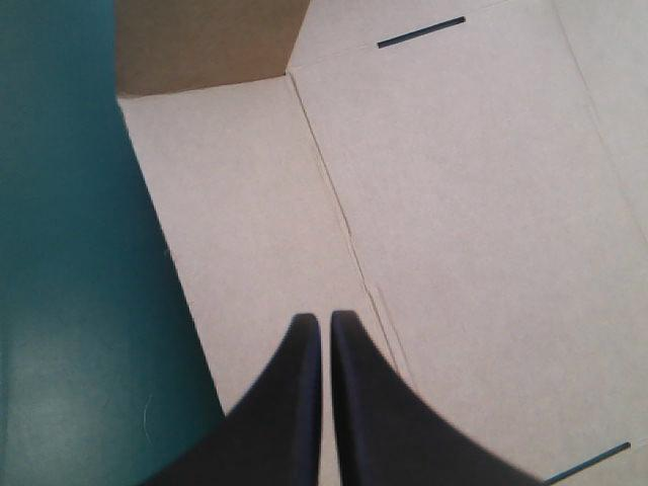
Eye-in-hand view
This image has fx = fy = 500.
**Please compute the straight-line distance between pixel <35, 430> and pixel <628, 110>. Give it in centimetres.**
About 40.5 centimetres.

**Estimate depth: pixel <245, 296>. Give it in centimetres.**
Its depth is about 27.7 centimetres.

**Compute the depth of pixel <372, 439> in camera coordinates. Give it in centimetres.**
6.8 centimetres from the camera.

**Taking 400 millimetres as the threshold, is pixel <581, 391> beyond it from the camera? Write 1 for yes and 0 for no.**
0

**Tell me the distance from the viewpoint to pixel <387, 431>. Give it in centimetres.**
Somewhere near 7.0 centimetres.

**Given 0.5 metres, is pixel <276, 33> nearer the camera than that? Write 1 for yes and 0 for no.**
1

